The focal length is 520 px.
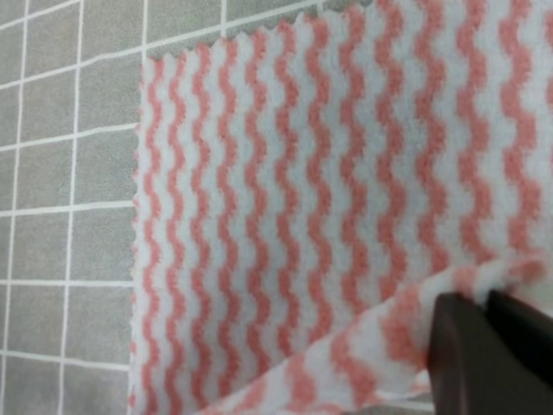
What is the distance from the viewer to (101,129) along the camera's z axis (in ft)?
0.90

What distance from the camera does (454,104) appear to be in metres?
0.18

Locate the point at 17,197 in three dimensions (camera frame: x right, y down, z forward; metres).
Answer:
(-0.143, -0.014, 0.303)

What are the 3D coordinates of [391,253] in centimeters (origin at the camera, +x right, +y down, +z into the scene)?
(4.4, 1.1, 18.8)

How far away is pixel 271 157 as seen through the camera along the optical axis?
21.7cm

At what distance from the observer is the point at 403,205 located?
0.19 metres

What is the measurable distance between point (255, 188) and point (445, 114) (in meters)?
0.08

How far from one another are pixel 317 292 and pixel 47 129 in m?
0.19

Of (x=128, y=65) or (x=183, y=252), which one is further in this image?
(x=128, y=65)

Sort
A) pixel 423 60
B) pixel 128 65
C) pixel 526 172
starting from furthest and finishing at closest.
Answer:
pixel 128 65
pixel 423 60
pixel 526 172

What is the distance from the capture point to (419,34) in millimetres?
191

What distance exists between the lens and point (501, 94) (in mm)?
175

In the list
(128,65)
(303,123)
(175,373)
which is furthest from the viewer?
(128,65)

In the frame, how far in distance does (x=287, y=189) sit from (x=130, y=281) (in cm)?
9.3

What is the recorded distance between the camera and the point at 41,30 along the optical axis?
0.31 meters

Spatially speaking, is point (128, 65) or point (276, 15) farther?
point (128, 65)

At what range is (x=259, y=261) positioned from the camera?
21.5 cm

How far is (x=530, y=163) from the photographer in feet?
0.55

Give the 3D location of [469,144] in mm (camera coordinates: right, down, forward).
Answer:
(68, -26, 178)

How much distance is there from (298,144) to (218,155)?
1.55 inches

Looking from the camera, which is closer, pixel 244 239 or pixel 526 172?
pixel 526 172

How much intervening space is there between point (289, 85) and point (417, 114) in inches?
2.20

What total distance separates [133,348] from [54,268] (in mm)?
70
